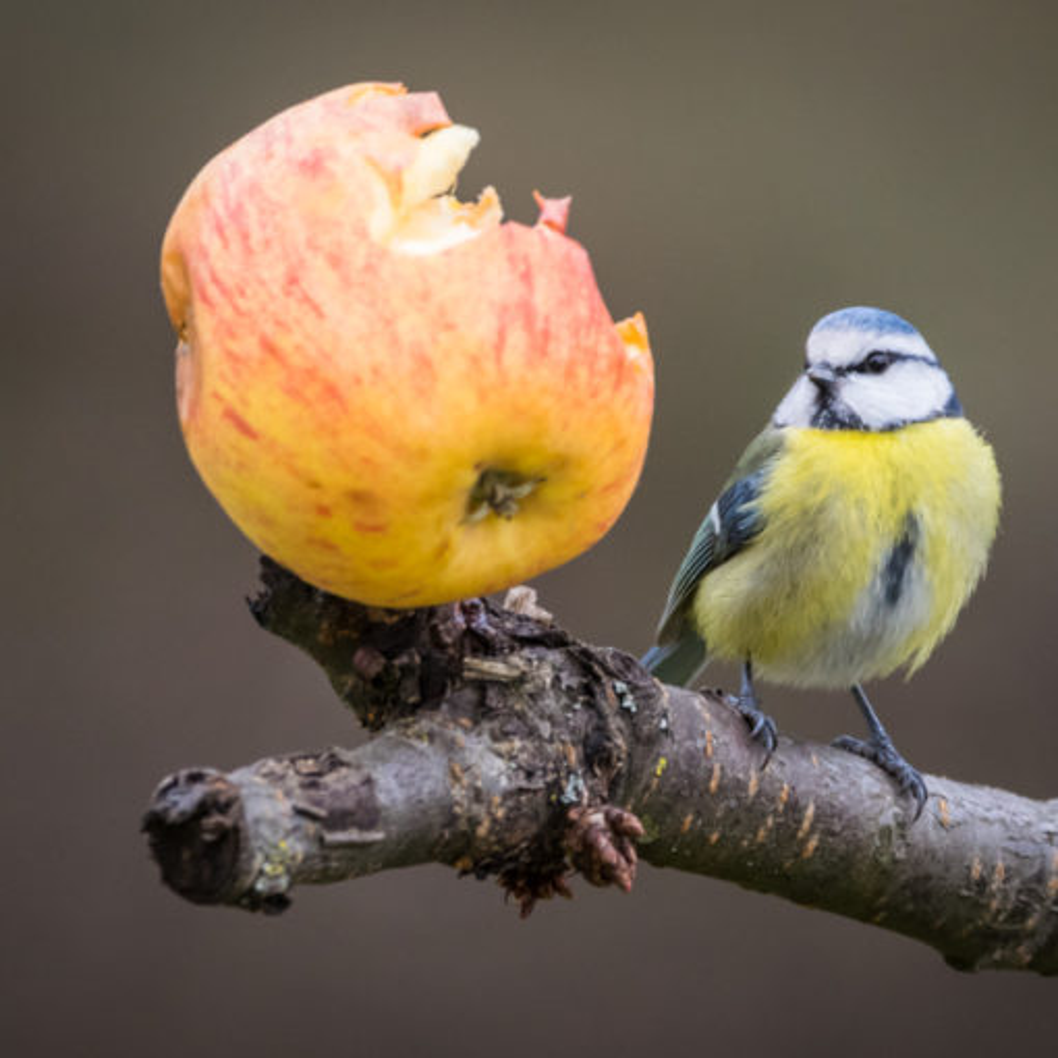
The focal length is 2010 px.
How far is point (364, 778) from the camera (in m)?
0.308
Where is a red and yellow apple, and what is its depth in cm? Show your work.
Position in the image: (395, 357)
Edge pixels: (233, 146), (557, 565)
Apparent size = sqrt((557 - 233)**2 + (565 - 146)**2) = 530 px
Physical size ~ 7.8 cm
Distance = focal length * physical size / apparent size = 2010 * 7.8 / 530 = 29.6 cm
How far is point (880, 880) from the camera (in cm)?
39.0
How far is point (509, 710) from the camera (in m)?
0.334
